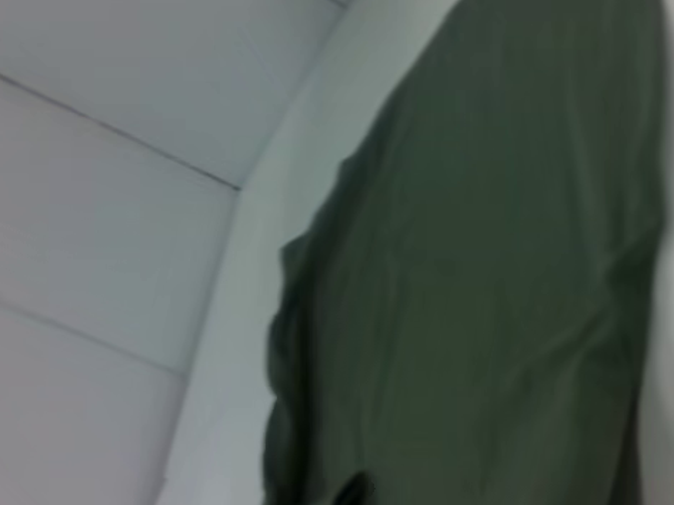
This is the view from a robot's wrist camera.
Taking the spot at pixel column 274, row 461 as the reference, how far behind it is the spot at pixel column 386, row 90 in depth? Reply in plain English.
0.7 ft farther.
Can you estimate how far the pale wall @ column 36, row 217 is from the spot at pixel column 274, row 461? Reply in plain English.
I'd say 2.5 ft.
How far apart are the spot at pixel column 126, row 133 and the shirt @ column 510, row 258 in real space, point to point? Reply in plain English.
I'd say 3.5 ft.
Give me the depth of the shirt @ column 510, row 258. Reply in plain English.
Close to 1.4 ft.
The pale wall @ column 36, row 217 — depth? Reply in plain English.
It's roughly 4.1 ft from the lens.
